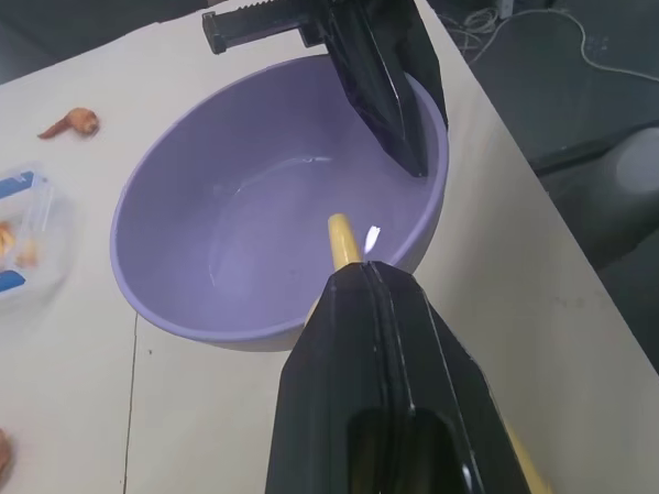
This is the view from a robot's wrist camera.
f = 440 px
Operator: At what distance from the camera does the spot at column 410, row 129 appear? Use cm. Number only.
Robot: 17.0
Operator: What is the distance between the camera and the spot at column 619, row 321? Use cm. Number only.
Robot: 26.2
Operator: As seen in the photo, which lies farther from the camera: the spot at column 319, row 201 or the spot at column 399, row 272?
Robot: spot at column 319, row 201
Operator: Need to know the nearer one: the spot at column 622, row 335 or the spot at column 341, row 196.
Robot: spot at column 341, row 196
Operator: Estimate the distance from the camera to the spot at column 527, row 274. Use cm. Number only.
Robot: 29.1
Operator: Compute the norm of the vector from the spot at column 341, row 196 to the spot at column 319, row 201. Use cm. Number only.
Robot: 1.1
